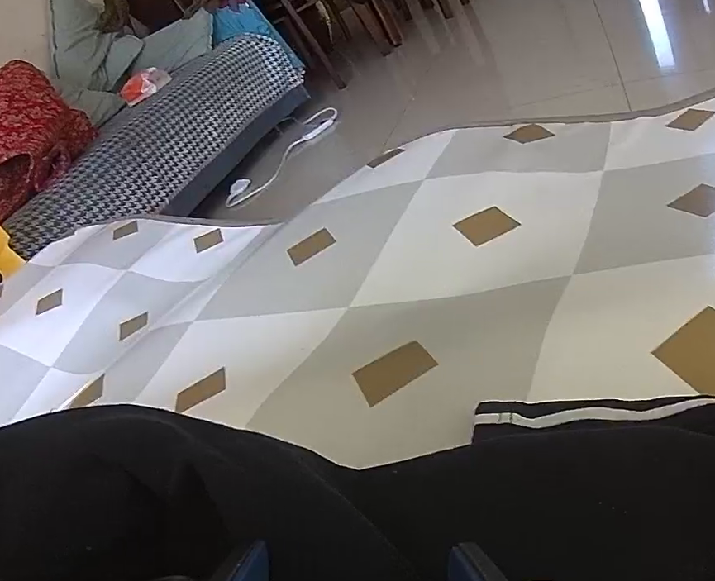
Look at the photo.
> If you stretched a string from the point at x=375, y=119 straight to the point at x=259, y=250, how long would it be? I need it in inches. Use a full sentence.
In the real scene, the point at x=375, y=119 and the point at x=259, y=250 are separated by 51.1 inches, point to point.
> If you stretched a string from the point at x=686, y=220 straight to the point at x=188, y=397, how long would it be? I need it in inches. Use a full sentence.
In the real scene, the point at x=686, y=220 and the point at x=188, y=397 are separated by 15.1 inches, point to point.
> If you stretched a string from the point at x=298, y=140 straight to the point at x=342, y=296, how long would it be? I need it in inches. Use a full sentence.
In the real scene, the point at x=298, y=140 and the point at x=342, y=296 are separated by 60.0 inches, point to point.
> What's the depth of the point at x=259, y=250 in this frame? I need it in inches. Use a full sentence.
In this image, the depth of the point at x=259, y=250 is roughly 25.0 inches.
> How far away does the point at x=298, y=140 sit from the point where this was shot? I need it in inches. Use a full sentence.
The point at x=298, y=140 lies at roughly 75.7 inches from the camera.
